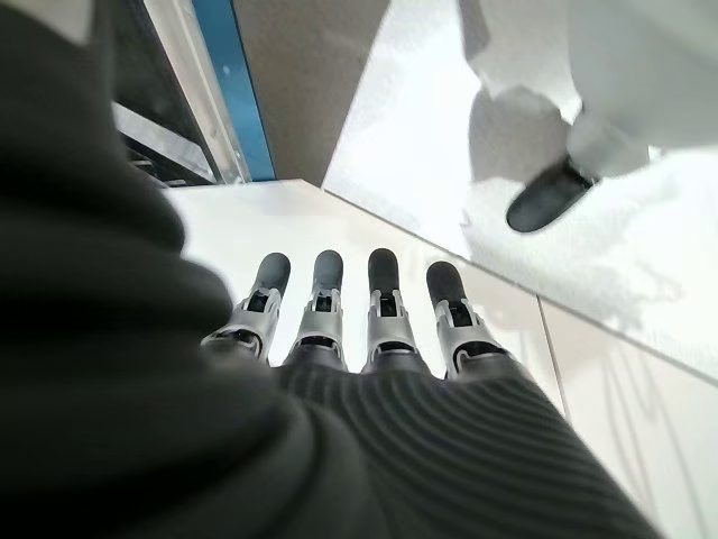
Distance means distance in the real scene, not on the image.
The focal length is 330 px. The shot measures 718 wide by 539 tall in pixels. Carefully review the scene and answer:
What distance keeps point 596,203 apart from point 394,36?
37.3 cm

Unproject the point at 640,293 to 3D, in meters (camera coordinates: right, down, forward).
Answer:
(0.423, 0.029, 0.448)

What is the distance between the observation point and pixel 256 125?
1.299 ft

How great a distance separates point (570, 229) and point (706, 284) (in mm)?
172

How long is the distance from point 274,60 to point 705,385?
798 mm

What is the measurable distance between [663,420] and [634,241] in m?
0.23

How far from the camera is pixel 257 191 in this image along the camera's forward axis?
434 millimetres

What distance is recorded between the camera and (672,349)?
17.61 inches

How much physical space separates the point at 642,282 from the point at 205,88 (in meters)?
0.59

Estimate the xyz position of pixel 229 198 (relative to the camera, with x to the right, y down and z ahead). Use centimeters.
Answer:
(-11.8, -8.6, 38.7)

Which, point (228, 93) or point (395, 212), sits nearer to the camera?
point (228, 93)

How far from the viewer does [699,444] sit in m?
0.30

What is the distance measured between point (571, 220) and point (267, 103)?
0.55 meters

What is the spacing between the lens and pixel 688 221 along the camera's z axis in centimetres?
40.4

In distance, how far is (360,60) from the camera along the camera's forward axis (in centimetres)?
53.1

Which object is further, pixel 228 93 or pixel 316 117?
pixel 316 117

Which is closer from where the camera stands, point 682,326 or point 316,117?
point 682,326

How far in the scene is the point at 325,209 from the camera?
456mm

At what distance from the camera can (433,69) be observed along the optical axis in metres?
0.48

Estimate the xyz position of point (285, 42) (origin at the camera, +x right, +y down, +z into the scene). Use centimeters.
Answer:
(-7.9, -40.5, 58.3)

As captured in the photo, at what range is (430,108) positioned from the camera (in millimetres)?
505
